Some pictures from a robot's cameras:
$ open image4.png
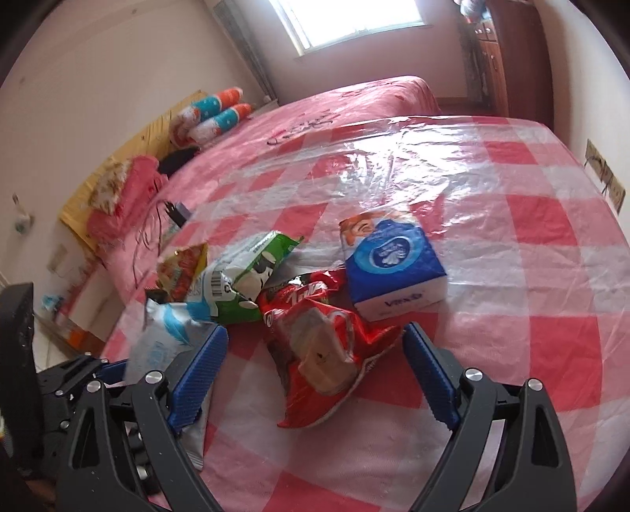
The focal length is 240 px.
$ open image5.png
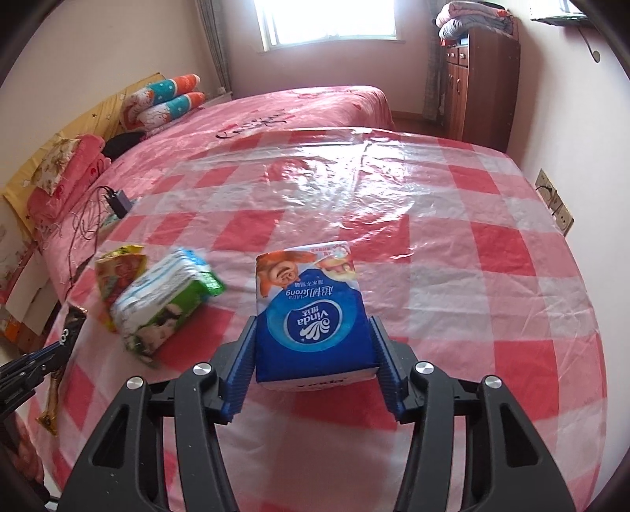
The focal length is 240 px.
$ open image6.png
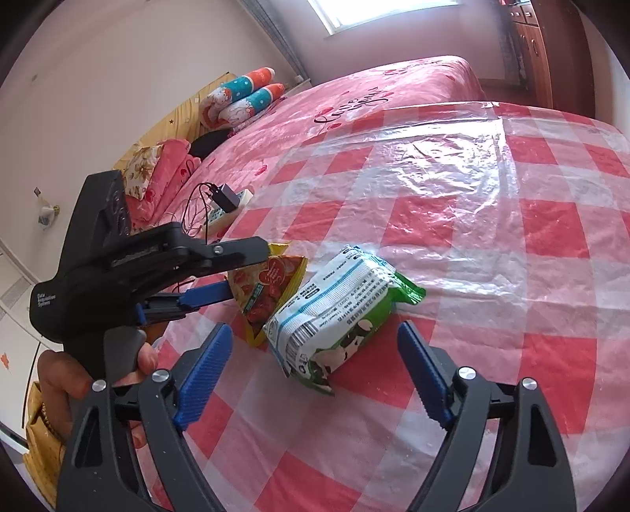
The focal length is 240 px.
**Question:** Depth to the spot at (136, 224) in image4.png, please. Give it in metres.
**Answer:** 1.203

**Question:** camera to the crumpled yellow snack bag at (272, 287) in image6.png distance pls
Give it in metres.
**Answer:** 0.179

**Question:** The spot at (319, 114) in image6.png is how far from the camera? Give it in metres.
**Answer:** 0.830

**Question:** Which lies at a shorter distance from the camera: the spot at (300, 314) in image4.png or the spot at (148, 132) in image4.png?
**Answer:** spot at (300, 314) in image4.png

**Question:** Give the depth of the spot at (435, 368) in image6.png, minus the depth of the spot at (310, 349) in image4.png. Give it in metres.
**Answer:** -0.040

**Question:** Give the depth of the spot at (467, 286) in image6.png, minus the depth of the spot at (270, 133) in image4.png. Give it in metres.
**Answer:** -0.872

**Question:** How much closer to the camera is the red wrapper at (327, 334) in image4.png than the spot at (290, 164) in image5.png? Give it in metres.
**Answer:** 0.176

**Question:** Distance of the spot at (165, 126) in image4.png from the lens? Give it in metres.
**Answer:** 1.716

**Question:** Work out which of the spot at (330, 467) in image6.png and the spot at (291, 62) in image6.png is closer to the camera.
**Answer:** spot at (330, 467) in image6.png

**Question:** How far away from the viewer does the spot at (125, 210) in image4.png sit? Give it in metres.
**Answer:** 1.199

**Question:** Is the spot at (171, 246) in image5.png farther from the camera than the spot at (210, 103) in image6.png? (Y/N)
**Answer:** N.

